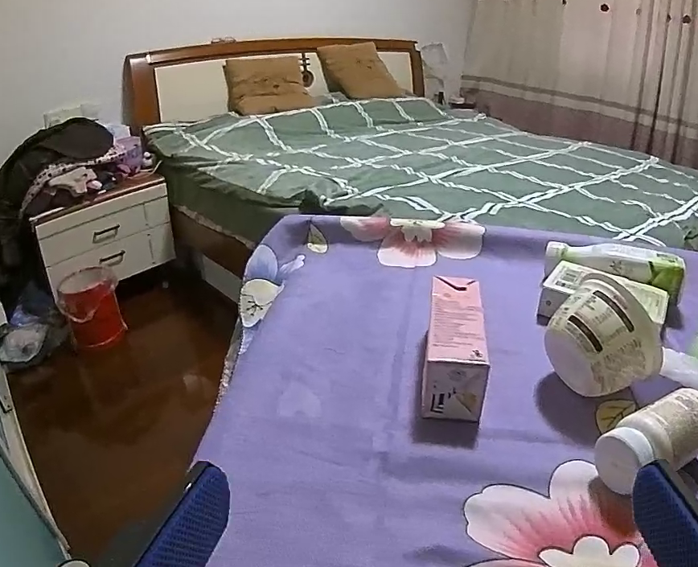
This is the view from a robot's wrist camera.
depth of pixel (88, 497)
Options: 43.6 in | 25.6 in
43.6 in

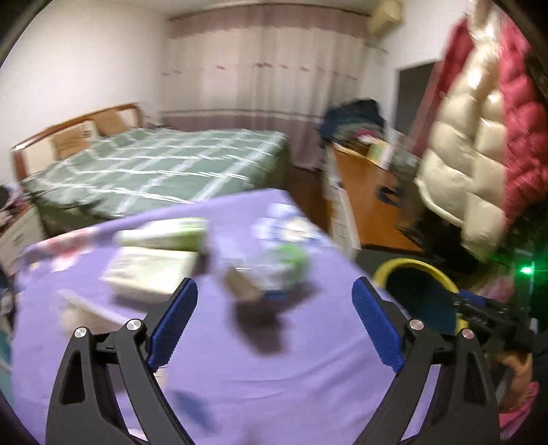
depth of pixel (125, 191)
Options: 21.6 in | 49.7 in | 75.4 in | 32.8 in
32.8 in

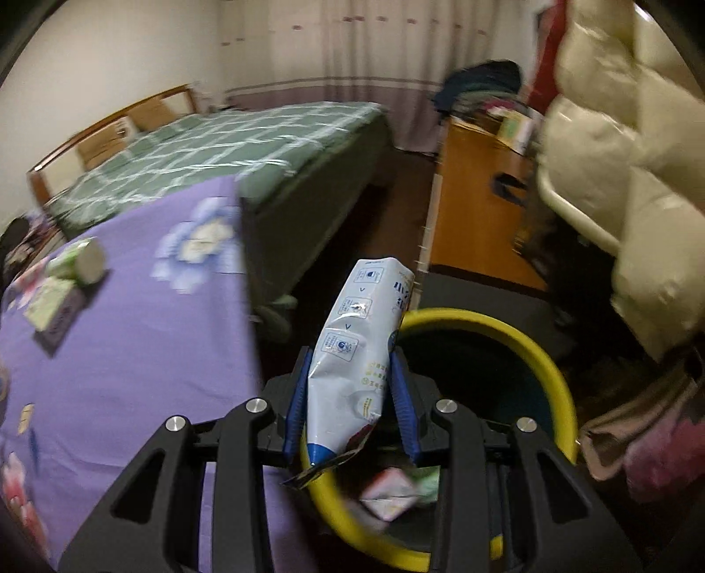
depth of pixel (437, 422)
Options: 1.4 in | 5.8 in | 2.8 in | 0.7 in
2.8 in

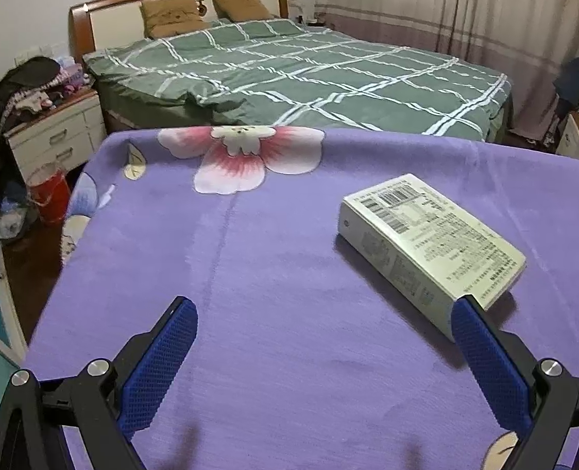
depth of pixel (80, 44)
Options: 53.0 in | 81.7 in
53.0 in

